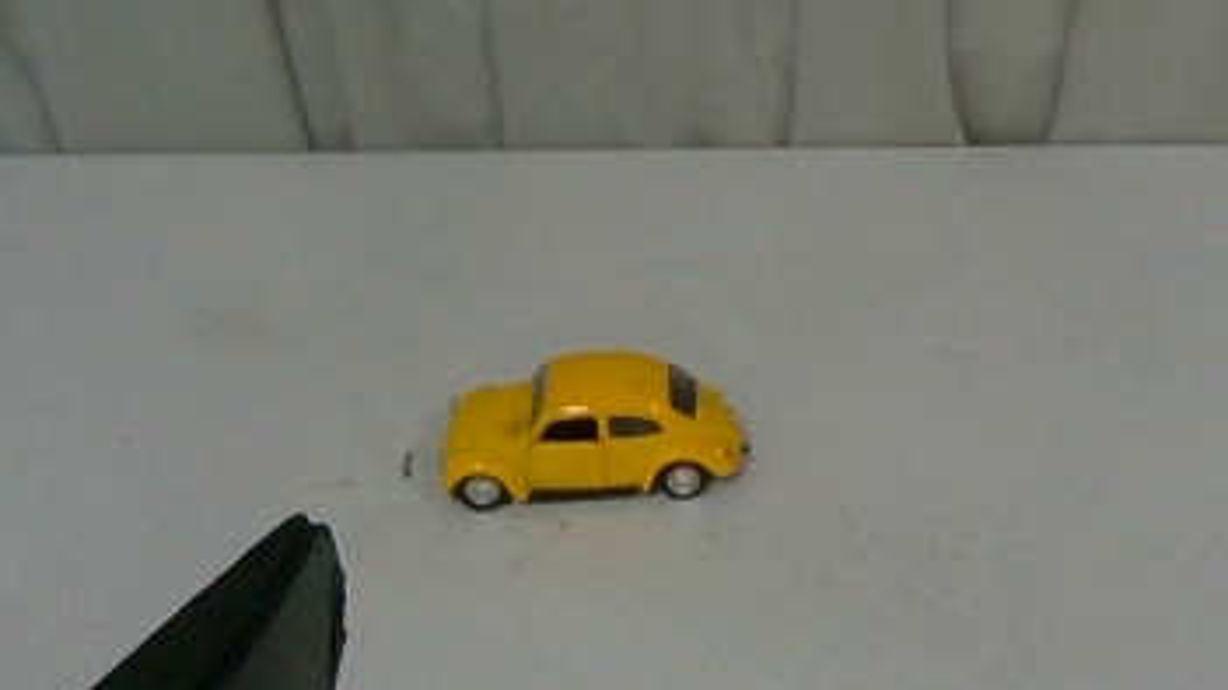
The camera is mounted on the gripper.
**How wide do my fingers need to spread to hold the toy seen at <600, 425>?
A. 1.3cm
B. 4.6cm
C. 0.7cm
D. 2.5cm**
B.

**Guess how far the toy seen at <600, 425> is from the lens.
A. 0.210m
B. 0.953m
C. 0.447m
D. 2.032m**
C.

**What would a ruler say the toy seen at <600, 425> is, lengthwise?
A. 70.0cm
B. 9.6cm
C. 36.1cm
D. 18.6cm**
B.

